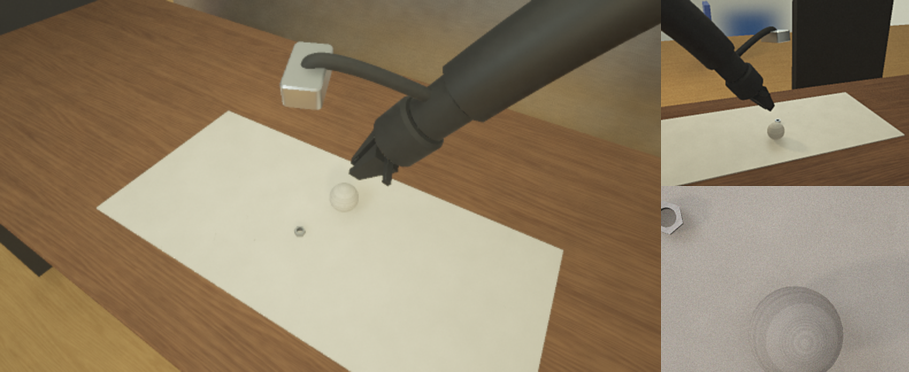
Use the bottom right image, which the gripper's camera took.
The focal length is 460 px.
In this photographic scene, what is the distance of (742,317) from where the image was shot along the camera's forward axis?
8.21 inches

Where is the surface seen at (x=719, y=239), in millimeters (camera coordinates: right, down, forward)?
(-30, -18, 205)

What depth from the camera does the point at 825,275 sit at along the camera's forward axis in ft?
0.70

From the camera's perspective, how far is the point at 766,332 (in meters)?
0.18

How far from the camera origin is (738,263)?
0.21 m

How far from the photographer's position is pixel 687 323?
20.4cm

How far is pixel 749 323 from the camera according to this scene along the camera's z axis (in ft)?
0.61

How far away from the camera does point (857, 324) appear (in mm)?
218

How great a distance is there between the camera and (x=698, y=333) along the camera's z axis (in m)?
0.20

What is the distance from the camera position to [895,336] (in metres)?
0.22

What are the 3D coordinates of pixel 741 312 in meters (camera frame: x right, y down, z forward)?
(-0.020, 0.015, 0.208)
